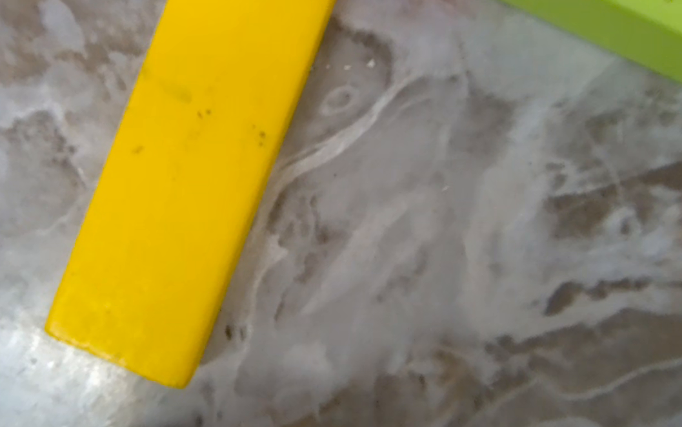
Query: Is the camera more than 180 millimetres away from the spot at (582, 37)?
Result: no
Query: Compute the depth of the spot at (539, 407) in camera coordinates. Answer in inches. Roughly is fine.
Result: I'd say 4 inches.
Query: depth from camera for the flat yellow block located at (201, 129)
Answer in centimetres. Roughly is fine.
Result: The flat yellow block located at (201, 129) sits about 8 centimetres away.
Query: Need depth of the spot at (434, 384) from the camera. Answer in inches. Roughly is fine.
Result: Looks like 4 inches.
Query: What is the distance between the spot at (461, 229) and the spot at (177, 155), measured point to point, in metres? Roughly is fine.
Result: About 0.06 metres, straight-line.
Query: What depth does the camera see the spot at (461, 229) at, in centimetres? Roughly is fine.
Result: The camera is 10 centimetres from the spot at (461, 229).
